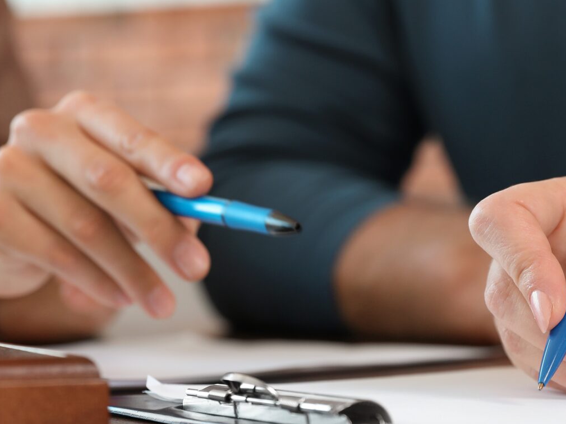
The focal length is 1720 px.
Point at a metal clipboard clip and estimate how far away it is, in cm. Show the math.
Position in the image: (283, 405)
Edges: (185, 392), (391, 422)
Size in the image = sqrt((391 - 185)**2 + (422 - 392)**2) = 208 px
Real size ~ 8.2 cm
Depth = focal length * real size / size in the image = 1720 * 8.2 / 208 = 67.8 cm
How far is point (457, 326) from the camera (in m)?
1.07
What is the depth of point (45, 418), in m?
0.63
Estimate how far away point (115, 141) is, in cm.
89.2
